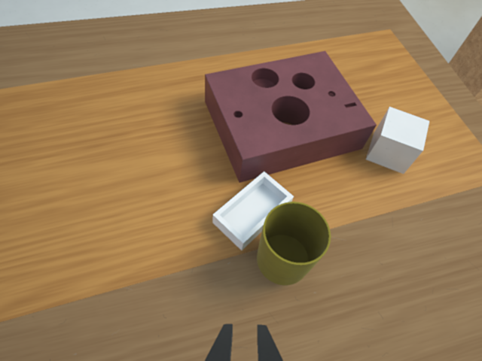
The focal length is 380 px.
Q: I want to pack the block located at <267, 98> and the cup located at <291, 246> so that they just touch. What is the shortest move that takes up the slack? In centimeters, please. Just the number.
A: 6
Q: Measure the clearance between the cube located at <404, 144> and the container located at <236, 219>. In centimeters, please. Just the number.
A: 11
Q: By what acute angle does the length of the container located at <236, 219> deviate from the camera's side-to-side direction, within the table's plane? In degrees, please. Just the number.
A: 46
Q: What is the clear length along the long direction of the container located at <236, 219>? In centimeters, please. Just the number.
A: 6
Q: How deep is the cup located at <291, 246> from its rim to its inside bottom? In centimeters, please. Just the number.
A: 6
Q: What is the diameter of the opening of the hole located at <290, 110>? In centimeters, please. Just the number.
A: 4
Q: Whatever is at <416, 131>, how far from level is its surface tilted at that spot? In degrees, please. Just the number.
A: 0
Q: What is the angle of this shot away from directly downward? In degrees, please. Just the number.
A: 32
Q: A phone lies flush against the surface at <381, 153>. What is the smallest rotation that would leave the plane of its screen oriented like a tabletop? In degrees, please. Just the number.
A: 90
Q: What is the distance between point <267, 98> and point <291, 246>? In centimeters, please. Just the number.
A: 16
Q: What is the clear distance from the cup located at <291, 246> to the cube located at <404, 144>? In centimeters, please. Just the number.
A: 13
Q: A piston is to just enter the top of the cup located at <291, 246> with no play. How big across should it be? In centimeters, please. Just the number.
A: 5
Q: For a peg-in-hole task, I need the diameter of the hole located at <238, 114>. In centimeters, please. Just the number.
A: 1
